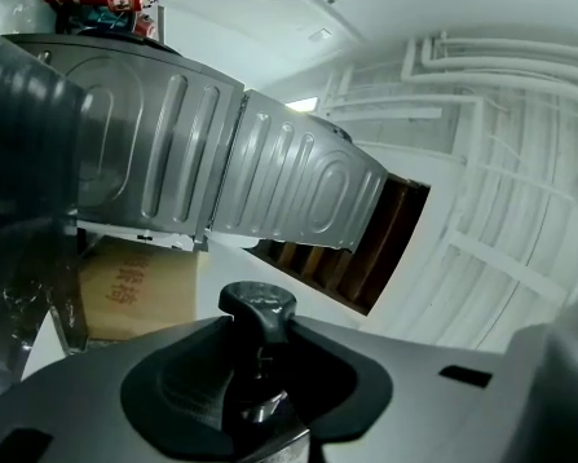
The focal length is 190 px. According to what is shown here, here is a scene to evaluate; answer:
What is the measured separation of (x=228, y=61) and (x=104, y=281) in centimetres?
333.2

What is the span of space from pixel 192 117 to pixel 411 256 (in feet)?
5.44

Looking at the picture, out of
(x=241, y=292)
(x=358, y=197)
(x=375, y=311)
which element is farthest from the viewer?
(x=375, y=311)

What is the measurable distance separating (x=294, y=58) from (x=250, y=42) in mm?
614

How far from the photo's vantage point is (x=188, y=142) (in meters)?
0.45

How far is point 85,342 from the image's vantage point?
9.63 inches

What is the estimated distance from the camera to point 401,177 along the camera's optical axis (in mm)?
1548

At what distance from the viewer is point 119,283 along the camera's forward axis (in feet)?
1.48

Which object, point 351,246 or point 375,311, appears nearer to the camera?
point 351,246

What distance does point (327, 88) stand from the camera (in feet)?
7.25

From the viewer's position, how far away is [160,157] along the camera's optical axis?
0.43 m

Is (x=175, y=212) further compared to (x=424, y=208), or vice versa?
(x=424, y=208)

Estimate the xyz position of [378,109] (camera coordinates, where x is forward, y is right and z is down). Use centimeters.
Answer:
(170.1, 92.2, -118.2)

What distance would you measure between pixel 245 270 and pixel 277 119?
5.366 feet

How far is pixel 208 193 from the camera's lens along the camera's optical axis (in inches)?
21.44

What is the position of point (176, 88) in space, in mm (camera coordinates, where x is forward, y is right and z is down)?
(377, -277, -375)

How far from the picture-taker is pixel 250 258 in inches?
85.86

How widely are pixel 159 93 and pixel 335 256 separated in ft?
5.93

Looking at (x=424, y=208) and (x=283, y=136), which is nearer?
(x=283, y=136)

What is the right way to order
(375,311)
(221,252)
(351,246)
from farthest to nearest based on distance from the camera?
(221,252)
(375,311)
(351,246)

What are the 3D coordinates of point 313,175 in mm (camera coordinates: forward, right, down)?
(731, 97, -213)

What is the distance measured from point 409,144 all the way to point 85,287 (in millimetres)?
2362

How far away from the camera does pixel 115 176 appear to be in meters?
0.38
